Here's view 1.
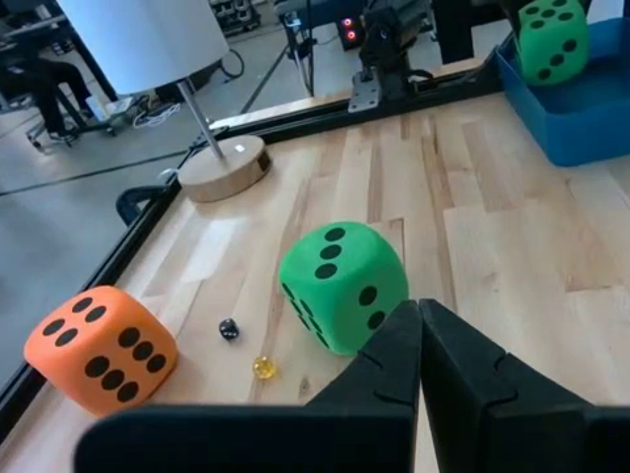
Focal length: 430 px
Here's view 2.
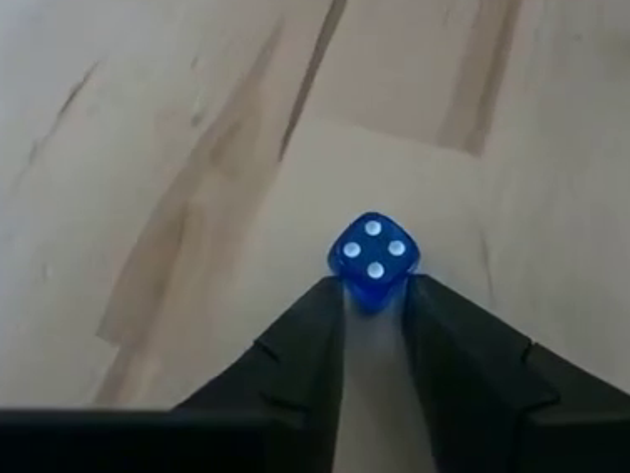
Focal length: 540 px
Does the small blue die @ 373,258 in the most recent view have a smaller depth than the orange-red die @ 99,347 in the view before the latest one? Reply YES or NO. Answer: YES
